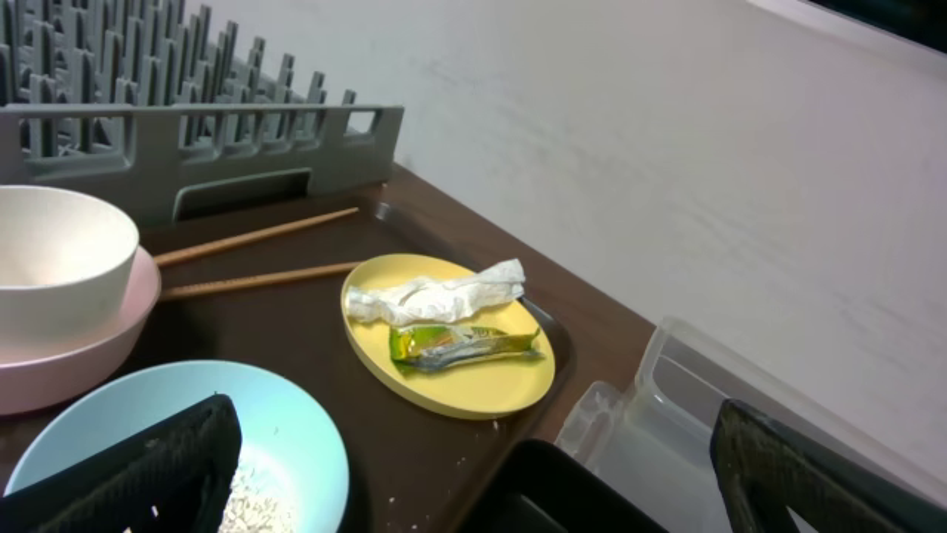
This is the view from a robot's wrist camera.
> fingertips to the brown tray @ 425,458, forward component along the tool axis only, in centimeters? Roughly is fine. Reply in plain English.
The brown tray @ 425,458: 15 cm.
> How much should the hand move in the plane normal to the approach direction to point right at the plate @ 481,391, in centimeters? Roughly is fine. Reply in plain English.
The alignment correction needed for the plate @ 481,391 in the gripper's own frame is 1 cm to the right and 17 cm down.
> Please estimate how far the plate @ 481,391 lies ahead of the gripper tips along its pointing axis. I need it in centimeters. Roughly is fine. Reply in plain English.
22 cm forward.
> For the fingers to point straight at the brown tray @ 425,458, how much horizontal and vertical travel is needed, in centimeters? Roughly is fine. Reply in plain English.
Correction is 3 cm to the left and 16 cm down.
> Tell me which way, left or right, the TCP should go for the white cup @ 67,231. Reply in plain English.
Hmm, left.
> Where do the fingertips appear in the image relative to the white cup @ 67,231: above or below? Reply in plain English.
In the image, the fingertips are below the white cup @ 67,231.
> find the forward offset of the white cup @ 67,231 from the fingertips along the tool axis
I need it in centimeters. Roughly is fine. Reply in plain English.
18 cm more.
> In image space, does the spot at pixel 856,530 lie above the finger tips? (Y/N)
N.
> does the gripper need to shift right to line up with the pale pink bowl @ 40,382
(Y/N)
N.
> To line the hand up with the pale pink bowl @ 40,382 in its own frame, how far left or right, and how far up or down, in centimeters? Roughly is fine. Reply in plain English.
To line the gripper up with the pale pink bowl @ 40,382 in its own frame, it should move 19 cm to the left and 7 cm down.
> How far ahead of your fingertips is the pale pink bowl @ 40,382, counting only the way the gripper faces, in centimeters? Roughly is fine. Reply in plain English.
Close to 10 cm.
